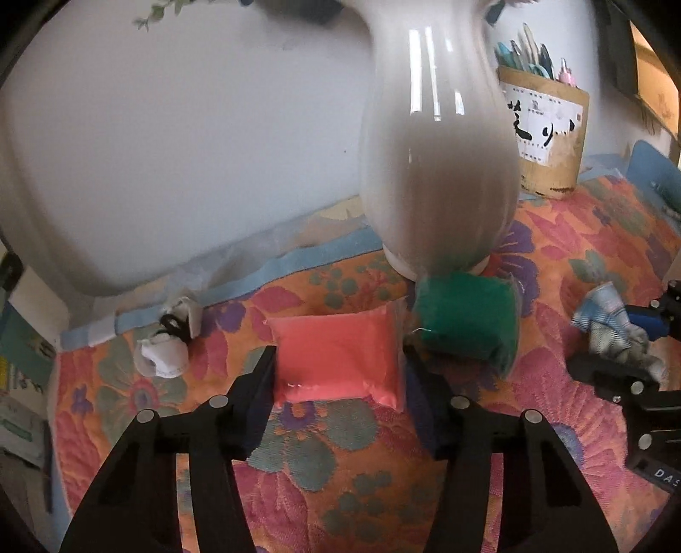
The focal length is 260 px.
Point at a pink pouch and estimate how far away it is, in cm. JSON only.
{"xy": [344, 356], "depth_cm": 10.8}
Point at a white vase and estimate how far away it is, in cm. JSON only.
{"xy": [438, 158], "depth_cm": 8.7}
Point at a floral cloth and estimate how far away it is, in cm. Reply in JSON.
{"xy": [339, 475], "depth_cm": 9.3}
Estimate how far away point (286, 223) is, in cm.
22.2
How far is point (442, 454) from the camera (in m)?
0.06
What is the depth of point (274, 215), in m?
0.22
